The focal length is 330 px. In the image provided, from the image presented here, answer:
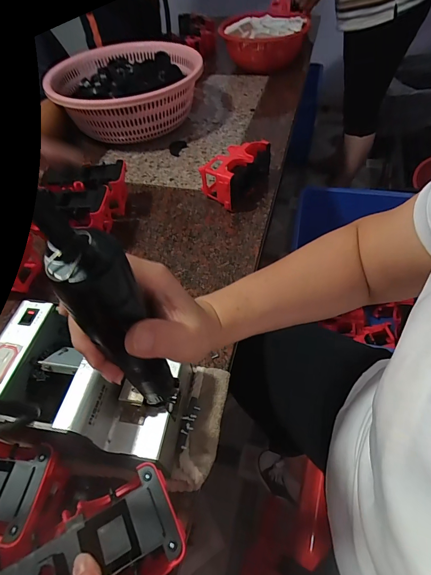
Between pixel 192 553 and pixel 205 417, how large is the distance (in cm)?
69.5

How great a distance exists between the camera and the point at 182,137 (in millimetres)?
874

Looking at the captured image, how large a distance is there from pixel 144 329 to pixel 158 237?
1.560ft

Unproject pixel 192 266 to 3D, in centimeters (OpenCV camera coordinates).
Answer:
(-4.0, -3.7, 57.4)

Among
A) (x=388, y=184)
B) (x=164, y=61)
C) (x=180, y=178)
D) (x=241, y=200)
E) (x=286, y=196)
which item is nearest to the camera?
(x=241, y=200)

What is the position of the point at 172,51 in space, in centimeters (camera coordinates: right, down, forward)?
(-11.7, -64.2, 89.1)

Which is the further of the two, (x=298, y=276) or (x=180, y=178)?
(x=180, y=178)

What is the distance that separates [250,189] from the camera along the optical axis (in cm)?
67.2

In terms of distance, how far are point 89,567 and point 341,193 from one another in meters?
1.101

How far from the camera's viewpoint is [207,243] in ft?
1.989

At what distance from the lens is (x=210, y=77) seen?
3.546 ft

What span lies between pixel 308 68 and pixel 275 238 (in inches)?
39.53

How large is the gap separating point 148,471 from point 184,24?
146.7cm

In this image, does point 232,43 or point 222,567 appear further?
point 232,43

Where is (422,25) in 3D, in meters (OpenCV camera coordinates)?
(0.779, -0.986, 1.229)

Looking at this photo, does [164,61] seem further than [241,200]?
Yes

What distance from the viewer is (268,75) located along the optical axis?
1040 millimetres

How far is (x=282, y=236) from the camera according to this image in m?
1.516

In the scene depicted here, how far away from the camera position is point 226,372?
0.432 meters

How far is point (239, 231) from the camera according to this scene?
617 mm

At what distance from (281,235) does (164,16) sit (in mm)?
964

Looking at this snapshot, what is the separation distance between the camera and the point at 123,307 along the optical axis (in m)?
0.171

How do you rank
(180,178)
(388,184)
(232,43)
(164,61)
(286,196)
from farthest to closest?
(286,196) → (388,184) → (232,43) → (164,61) → (180,178)
